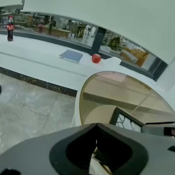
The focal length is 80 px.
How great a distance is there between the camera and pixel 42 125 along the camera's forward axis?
53.4cm

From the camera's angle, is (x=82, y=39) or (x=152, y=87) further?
(x=82, y=39)

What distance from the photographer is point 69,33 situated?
83.5cm

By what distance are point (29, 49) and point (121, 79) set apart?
2.453 feet

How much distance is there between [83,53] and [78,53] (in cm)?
8.7

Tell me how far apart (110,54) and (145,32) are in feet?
1.43

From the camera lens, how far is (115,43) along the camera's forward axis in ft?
3.10

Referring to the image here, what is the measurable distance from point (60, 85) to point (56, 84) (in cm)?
4.4

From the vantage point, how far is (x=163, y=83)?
764mm

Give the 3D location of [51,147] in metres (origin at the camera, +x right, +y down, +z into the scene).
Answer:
(-0.028, 0.046, 0.053)

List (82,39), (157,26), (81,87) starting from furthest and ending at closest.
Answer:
(82,39) → (157,26) → (81,87)

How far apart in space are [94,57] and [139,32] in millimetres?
470

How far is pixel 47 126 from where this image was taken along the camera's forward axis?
21.23 inches

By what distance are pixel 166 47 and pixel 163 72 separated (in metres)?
0.35

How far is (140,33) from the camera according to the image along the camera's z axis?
0.55 metres

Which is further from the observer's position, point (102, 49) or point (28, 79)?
point (102, 49)

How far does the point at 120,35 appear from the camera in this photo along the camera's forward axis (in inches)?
23.54

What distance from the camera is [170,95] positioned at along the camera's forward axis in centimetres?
70.3

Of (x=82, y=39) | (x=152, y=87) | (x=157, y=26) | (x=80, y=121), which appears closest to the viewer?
(x=80, y=121)

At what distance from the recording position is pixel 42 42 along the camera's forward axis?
0.71 meters

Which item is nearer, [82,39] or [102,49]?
[82,39]

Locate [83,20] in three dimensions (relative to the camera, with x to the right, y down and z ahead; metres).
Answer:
(-0.050, -0.544, 0.551)

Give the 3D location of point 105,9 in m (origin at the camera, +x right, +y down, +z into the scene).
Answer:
(0.125, -0.613, 0.478)
